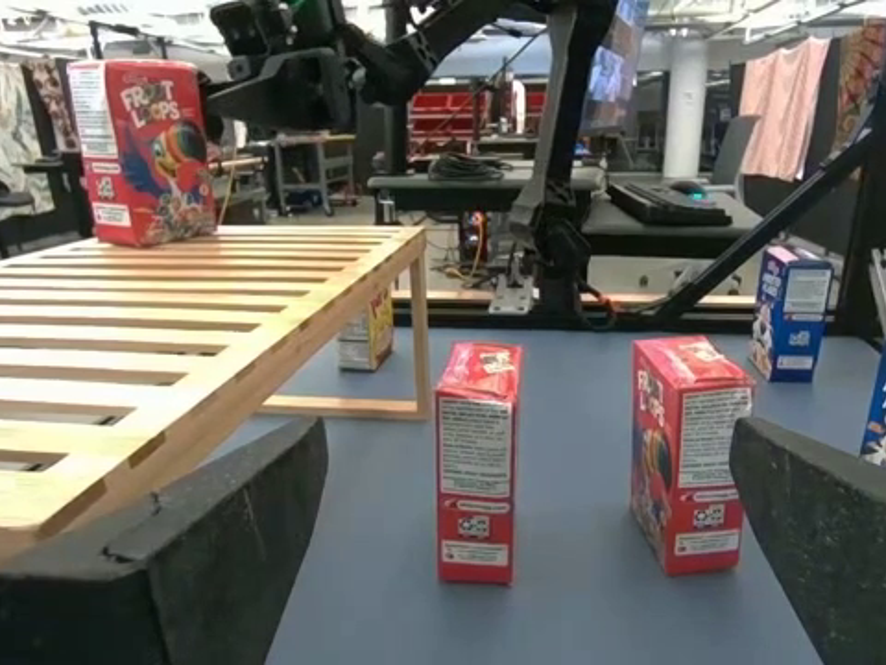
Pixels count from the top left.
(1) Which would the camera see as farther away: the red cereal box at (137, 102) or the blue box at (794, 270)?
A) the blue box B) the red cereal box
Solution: A
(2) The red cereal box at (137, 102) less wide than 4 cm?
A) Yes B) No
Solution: B
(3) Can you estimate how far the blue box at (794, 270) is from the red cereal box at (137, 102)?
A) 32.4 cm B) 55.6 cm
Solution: B
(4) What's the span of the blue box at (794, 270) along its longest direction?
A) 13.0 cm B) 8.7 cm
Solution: A
